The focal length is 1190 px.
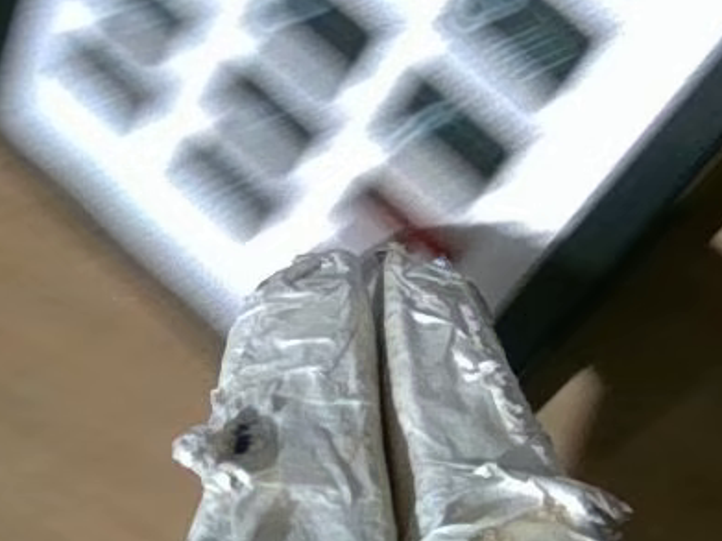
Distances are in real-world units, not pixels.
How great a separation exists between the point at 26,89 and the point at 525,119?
7.1 centimetres

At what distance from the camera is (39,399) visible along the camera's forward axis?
0.221 metres

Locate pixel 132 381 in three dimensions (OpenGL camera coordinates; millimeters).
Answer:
(-41, -20, -210)

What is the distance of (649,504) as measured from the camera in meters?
0.174

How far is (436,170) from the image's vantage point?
136mm

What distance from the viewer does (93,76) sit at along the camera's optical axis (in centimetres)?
15.5

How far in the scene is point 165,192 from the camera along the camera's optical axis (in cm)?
15.4

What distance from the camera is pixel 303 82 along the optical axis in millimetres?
140

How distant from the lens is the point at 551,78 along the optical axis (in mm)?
126

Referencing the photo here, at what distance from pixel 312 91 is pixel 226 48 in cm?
1.3

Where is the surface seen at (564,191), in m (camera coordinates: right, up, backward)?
(0.021, 0.008, -0.130)

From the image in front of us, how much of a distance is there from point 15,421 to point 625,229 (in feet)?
0.457

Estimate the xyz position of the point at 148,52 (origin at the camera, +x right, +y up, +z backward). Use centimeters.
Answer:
(-2.7, 2.7, -14.9)

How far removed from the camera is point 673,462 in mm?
170

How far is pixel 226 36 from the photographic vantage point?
0.143 meters
